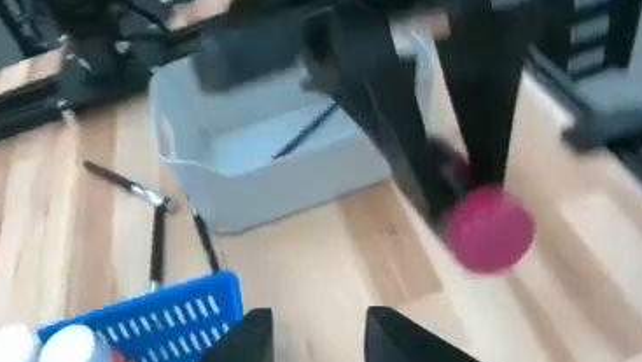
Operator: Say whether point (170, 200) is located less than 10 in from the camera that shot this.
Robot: nope
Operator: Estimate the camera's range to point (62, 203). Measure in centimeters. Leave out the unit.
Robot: 50.0
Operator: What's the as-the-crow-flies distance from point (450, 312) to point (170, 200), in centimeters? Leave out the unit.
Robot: 24.3
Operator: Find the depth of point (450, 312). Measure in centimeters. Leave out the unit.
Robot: 33.6
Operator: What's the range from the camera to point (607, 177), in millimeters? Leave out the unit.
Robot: 388
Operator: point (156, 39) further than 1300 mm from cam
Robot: nope
